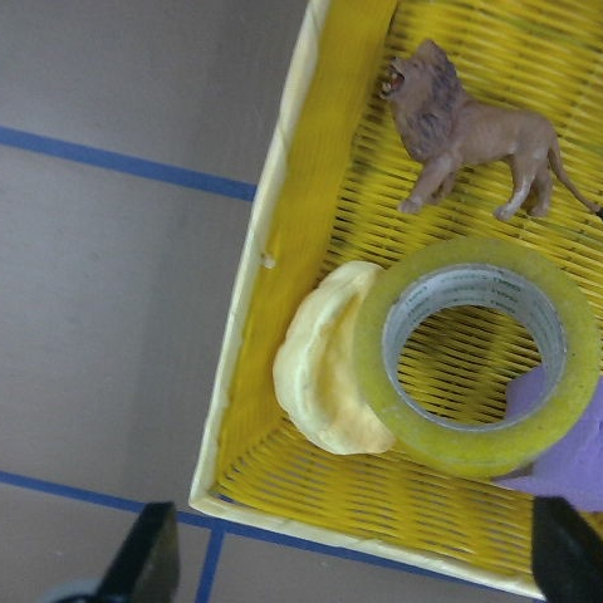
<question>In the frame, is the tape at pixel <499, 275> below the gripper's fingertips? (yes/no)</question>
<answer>no</answer>
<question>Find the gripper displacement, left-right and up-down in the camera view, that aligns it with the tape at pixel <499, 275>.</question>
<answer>right 77 millimeters; up 59 millimeters</answer>
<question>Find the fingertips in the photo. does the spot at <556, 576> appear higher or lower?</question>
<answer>lower</answer>
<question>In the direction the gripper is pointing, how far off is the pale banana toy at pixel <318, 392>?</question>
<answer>approximately 140 millimeters</answer>
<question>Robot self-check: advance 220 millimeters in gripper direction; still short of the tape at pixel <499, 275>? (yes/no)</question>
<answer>no</answer>
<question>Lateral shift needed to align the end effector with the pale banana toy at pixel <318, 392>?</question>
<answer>left 8 millimeters</answer>
